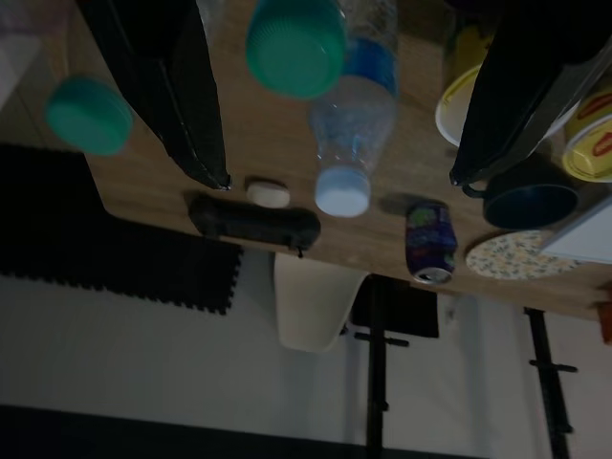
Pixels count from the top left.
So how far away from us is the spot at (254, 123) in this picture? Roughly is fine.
Approximately 0.42 m.
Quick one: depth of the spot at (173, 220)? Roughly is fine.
The depth is 0.66 m.
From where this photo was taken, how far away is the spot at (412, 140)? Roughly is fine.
About 0.41 m from the camera.
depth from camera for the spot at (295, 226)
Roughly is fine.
Somewhere near 0.57 m.
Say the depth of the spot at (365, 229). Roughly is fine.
0.59 m from the camera.
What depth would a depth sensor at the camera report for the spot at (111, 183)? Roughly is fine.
It's 0.59 m away.
